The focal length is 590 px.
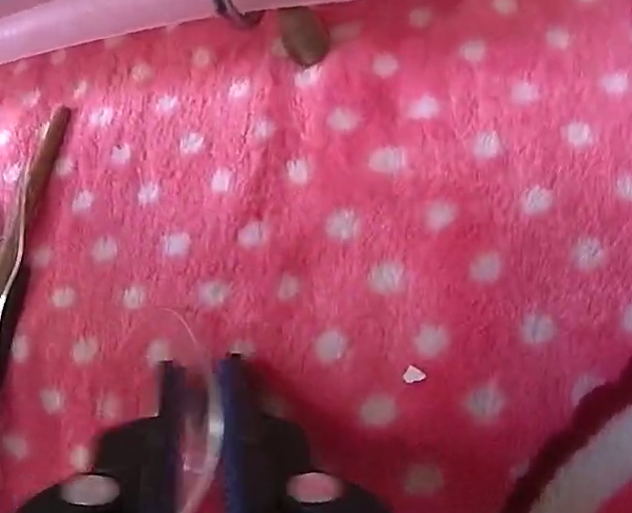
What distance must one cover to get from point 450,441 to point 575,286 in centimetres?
4.0

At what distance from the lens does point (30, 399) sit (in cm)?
14.0

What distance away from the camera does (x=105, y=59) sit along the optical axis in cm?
16.9

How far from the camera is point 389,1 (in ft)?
0.483

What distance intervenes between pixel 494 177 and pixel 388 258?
0.099 ft

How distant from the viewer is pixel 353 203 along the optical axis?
13.3cm

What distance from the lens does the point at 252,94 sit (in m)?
0.150

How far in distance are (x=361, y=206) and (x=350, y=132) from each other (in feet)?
0.065

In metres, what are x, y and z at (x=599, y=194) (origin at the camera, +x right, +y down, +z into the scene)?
(0.063, -0.012, 0.117)

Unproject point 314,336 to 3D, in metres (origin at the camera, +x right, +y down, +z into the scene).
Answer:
(0.000, 0.017, 0.126)

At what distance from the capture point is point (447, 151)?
0.427 feet

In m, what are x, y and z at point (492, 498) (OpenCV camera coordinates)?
(0.037, 0.047, 0.106)

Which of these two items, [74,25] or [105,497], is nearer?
[105,497]

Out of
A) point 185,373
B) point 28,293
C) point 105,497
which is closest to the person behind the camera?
point 105,497

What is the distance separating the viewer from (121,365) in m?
0.136

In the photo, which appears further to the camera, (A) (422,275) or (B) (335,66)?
(B) (335,66)

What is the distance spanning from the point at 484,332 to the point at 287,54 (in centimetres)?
8.8

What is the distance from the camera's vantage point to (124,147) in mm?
157

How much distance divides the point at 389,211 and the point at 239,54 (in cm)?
6.5

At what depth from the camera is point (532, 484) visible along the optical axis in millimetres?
104

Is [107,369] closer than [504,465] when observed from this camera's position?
No

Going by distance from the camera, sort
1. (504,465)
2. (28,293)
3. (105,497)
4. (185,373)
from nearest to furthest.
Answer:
(105,497), (504,465), (185,373), (28,293)

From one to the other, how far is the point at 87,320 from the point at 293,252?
0.185 feet
